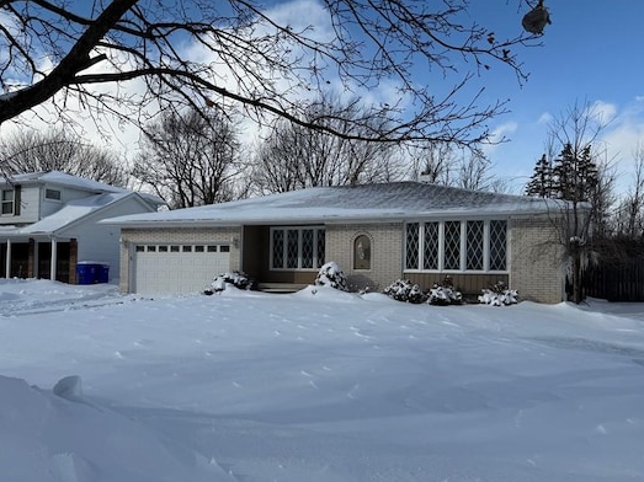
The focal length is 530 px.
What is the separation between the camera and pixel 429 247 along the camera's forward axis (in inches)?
641

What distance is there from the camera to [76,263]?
24.2 meters

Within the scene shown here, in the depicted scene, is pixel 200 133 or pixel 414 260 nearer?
pixel 200 133

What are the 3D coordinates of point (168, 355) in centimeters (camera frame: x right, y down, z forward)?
(-203, 152, 691)

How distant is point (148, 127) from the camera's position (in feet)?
23.3

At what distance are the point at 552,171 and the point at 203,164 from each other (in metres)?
21.6

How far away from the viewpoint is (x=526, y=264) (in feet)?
49.4

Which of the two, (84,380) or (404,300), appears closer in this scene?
(84,380)

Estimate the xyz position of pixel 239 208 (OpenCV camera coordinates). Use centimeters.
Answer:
(-314, -123, 2017)

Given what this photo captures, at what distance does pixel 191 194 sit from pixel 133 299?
19271 mm

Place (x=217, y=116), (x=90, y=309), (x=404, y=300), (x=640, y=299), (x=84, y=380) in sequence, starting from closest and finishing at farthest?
(x=84, y=380)
(x=217, y=116)
(x=90, y=309)
(x=404, y=300)
(x=640, y=299)

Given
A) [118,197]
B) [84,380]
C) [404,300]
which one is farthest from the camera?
[118,197]

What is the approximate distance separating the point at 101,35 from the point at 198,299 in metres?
11.1

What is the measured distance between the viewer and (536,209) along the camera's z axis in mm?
14819

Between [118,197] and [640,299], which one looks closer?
[640,299]

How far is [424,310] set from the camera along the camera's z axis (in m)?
13.3

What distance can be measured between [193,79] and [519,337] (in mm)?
7348

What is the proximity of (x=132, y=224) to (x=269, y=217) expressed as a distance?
5.47 meters

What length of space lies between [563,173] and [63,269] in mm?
21811

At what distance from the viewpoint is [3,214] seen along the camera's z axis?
26759 millimetres

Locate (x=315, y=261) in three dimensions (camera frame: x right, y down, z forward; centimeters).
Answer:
(-22, 71, 1830)

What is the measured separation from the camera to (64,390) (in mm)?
3614

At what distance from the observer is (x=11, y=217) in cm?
2642
